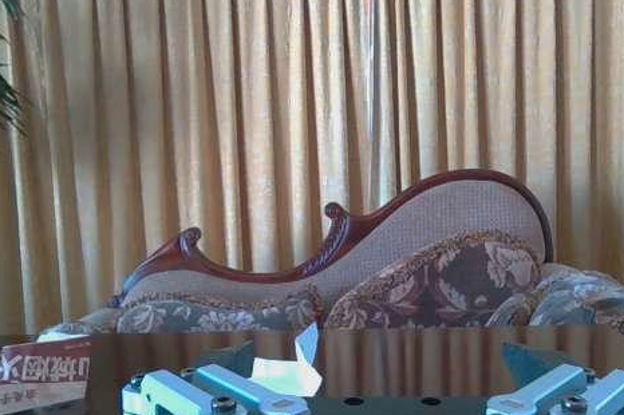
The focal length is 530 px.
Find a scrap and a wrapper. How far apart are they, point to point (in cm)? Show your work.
Scrap: at (289, 370), depth ≈ 60.2 cm
Wrapper: at (32, 370), depth ≈ 55.6 cm
Gap in the image plane ≈ 27.0 cm
Depth gap = 60.2 − 55.6 = 4.6 cm
Straight-line distance = √(gap in the image plane² + depth gap²) = √(27.0² + 4.6²) = 27.4 cm
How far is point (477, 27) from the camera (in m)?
2.462
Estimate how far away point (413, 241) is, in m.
1.908
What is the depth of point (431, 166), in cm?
252.0
